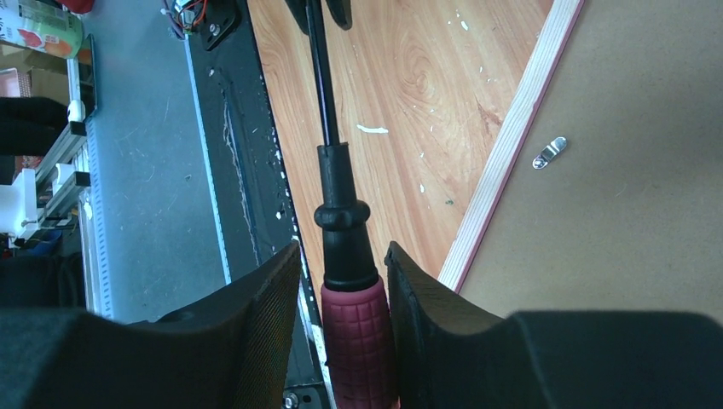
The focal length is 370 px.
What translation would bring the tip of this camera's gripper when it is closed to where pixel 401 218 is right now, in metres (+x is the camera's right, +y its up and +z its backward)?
(0.040, 0.007, -0.147)

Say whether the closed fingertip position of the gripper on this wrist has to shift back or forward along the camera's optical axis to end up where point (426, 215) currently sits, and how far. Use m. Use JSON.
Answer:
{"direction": "forward", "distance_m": 0.134}

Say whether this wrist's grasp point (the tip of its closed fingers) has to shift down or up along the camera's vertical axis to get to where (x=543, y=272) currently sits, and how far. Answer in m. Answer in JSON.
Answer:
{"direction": "down", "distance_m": 0.023}

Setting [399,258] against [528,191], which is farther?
[528,191]

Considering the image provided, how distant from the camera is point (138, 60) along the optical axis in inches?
23.75

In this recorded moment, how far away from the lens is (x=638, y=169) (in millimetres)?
197

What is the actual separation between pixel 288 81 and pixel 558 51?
257mm

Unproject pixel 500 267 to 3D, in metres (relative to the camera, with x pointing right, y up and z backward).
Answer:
(0.093, -0.042, -0.238)

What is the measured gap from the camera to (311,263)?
1.152ft

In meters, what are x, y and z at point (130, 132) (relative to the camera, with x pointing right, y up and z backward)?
(-0.381, 0.117, -0.607)

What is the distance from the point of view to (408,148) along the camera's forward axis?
0.967 feet

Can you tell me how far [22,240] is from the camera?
83.9cm

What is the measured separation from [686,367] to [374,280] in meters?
0.08

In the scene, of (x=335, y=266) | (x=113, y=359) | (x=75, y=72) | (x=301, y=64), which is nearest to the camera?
(x=113, y=359)

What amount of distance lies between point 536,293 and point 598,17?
0.552 ft

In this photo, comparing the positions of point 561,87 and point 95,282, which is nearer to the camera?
point 561,87

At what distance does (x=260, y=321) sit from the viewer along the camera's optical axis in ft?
0.28

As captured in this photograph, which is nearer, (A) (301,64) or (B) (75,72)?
(A) (301,64)

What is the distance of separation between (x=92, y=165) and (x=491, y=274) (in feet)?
2.52

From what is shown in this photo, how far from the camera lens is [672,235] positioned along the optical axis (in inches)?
7.38

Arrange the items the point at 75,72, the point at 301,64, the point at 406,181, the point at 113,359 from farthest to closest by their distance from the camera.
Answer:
the point at 75,72, the point at 301,64, the point at 406,181, the point at 113,359

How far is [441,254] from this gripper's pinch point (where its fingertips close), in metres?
0.14

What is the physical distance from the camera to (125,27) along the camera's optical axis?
25.34 inches

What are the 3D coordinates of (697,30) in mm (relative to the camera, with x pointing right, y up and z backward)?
(174, 88, -186)

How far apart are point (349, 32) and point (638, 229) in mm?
274

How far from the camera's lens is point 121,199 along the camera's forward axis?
2.009ft

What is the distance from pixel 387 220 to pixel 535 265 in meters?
0.12
